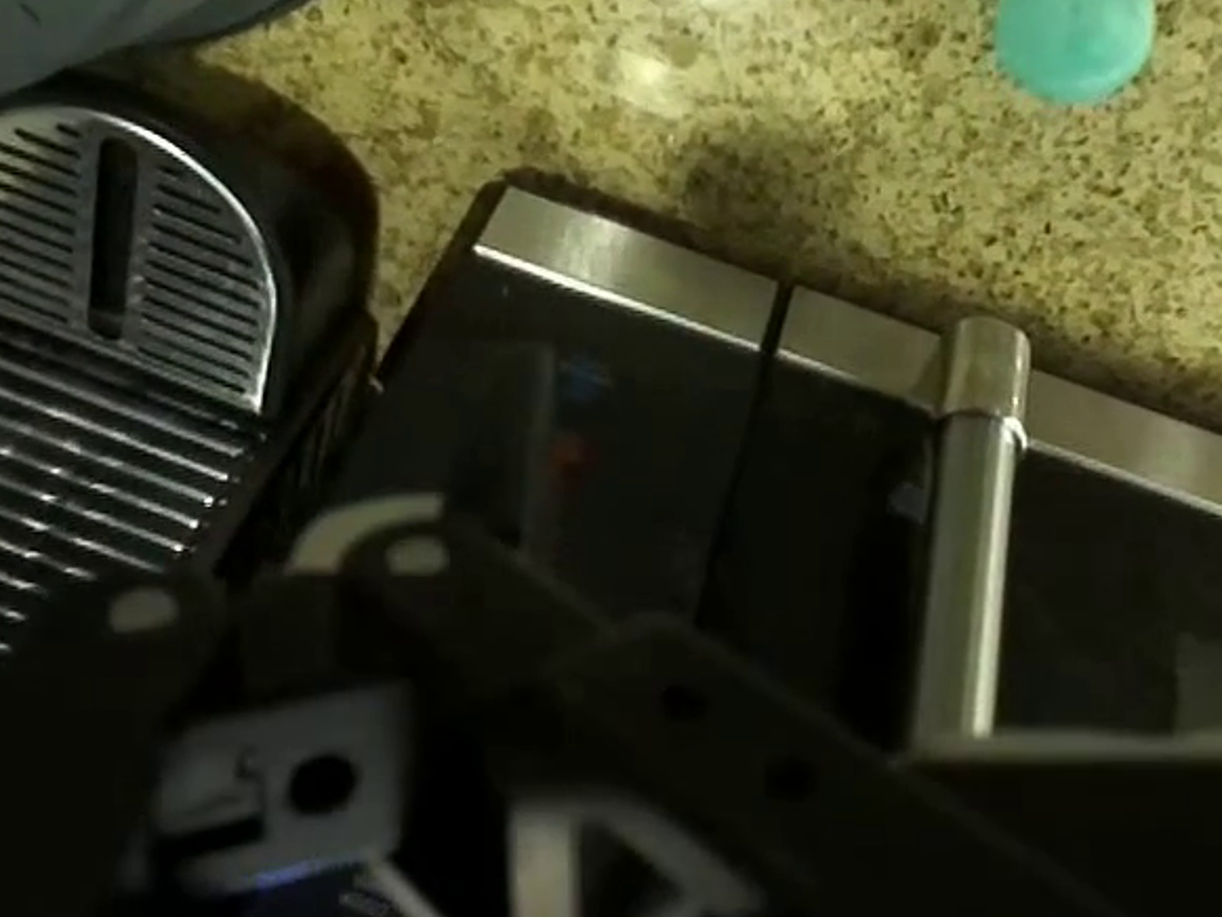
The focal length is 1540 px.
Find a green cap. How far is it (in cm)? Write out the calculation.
Pixel: (1073, 26)
Edges: (998, 14), (1153, 14)
Size in pixels = 1153 − 998 = 155 px
Actual size ≈ 2.2 cm
Distance from the camera = focal length × actual size ÷ size in pixels = 1540 × 2.2 ÷ 155 = 21.9 cm
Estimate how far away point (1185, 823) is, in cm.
9.1
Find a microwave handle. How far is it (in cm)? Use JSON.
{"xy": [972, 535], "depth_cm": 28.9}
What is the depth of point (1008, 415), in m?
0.315
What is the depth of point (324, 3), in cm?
38.7
